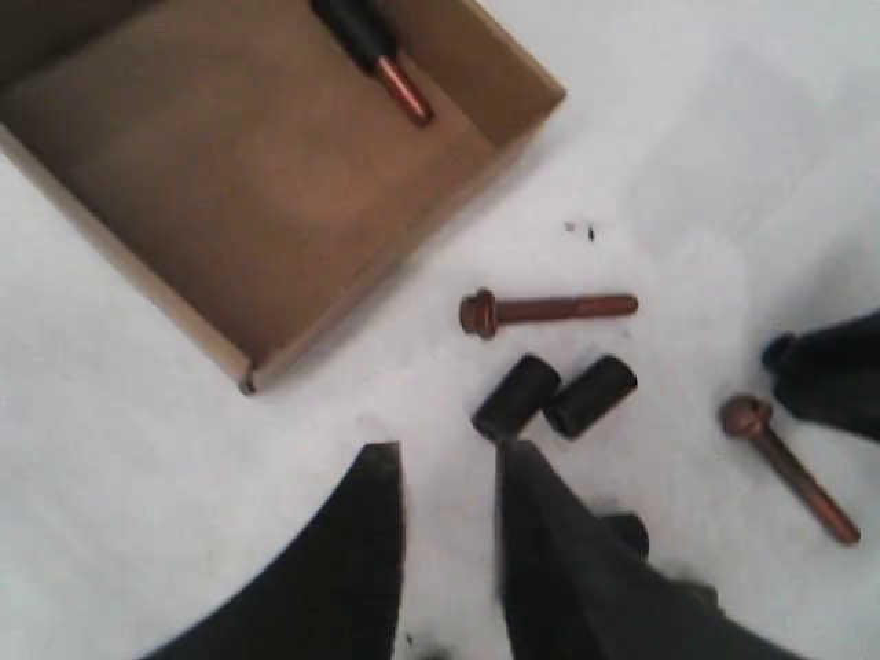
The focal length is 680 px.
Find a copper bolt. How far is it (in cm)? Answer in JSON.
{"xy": [747, 415], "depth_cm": 26.3}
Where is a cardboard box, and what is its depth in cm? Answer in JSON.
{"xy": [249, 178], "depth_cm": 25.5}
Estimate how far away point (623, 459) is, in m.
0.261
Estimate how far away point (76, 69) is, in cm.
25.1
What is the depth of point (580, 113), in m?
0.300
